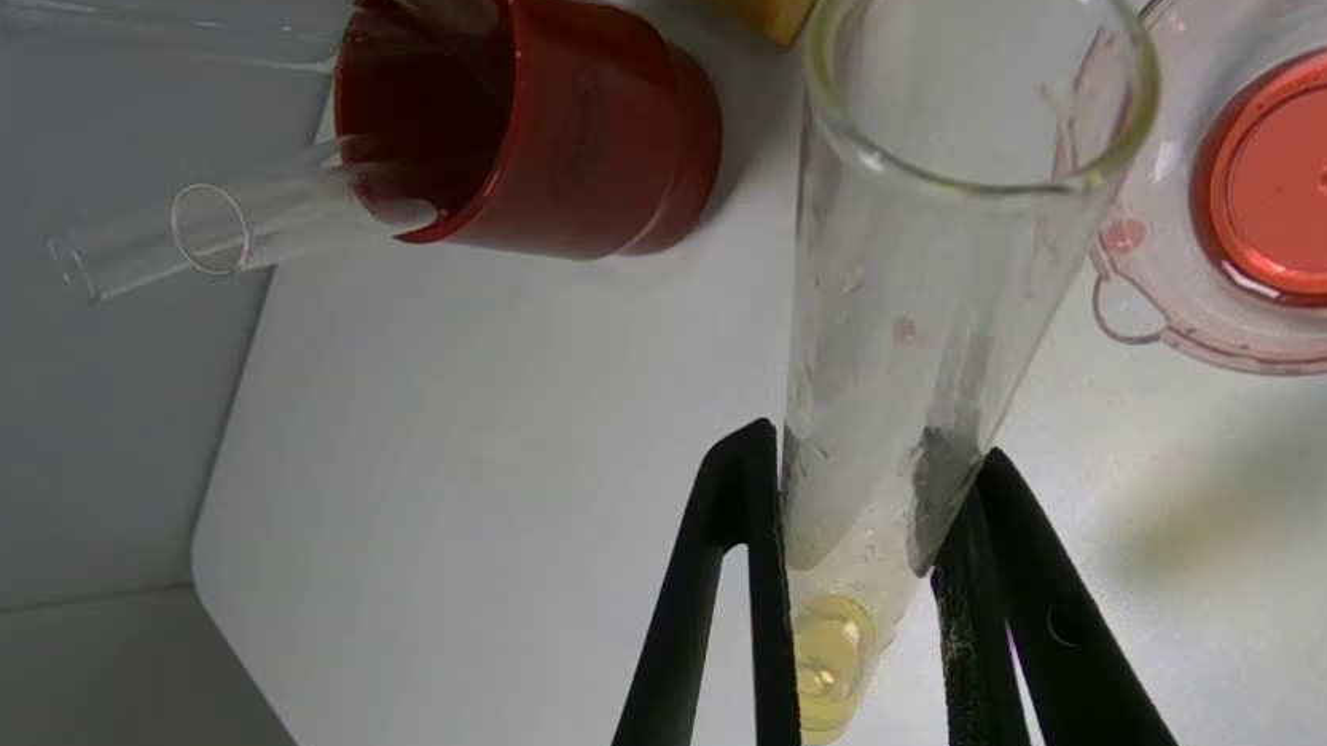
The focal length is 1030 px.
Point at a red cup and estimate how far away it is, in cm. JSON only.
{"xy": [531, 106], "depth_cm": 25.7}
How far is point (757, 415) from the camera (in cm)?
33.2
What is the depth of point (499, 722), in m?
0.418
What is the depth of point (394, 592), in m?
0.454
